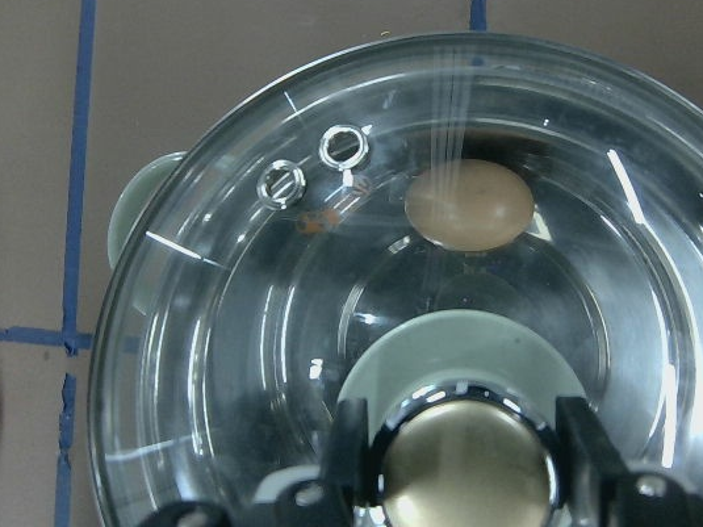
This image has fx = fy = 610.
How much left-right adjustment before the fingers are lined up with the egg? (Unit: cm)
right 1.2
Project the fingertip-to-egg vector onto the approach axis: how long is it? (Unit: cm) Just the number.
12.5
